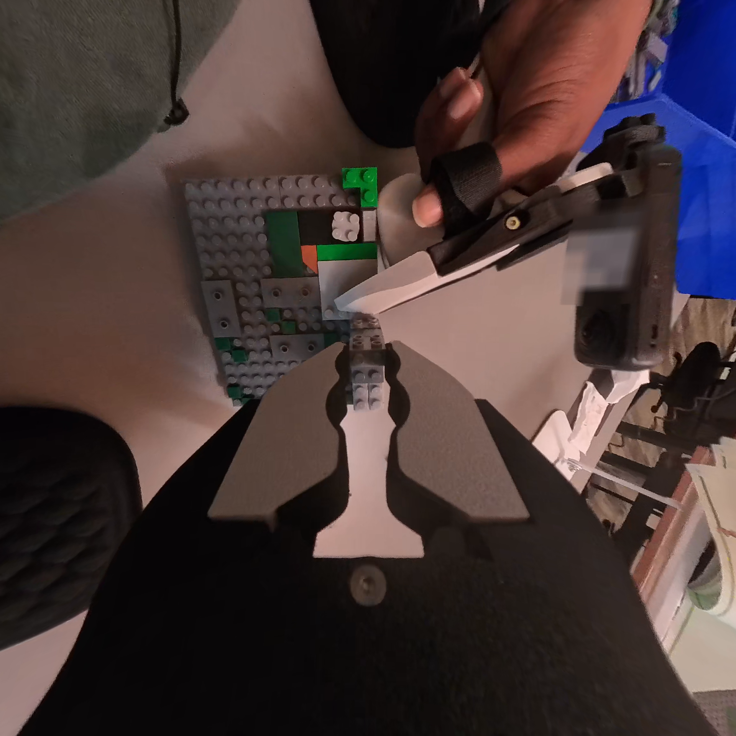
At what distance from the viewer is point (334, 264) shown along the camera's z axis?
16.7 centimetres

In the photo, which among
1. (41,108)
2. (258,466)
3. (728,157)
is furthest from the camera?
(728,157)

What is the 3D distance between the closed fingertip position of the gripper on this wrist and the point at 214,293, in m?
0.098

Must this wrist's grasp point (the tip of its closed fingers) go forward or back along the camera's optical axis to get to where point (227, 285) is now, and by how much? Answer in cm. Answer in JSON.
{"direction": "forward", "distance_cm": 2.7}

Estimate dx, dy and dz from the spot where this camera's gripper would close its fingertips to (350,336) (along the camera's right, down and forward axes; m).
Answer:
(-0.008, -0.007, 0.003)

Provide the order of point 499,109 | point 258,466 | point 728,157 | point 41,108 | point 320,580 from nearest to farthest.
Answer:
1. point 320,580
2. point 258,466
3. point 41,108
4. point 499,109
5. point 728,157

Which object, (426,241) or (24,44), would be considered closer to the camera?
(24,44)

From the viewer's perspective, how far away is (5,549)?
15.0 centimetres

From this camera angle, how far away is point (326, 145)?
0.205 metres

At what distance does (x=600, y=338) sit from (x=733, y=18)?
487 millimetres

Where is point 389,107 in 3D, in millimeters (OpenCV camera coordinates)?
(14, -172, 205)

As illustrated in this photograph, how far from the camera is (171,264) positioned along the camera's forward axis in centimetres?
17.5

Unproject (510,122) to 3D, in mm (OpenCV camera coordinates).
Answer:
(64, -111, 140)

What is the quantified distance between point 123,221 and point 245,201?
2.58 inches

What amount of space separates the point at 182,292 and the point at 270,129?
11.1 cm

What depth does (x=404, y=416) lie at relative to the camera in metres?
0.094

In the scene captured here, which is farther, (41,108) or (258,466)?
(41,108)

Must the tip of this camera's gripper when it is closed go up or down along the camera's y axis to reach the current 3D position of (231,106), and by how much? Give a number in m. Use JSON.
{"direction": "up", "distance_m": 0.139}

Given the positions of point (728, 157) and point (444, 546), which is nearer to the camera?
point (444, 546)

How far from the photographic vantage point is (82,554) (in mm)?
168

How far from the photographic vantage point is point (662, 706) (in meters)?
0.041

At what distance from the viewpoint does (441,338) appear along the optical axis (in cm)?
29.8

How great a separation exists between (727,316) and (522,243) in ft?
17.560

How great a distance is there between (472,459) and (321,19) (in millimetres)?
257

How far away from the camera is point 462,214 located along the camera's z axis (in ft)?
0.454

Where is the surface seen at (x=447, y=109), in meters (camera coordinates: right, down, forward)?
(0.039, -0.127, 0.152)

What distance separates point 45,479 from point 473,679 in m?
0.207
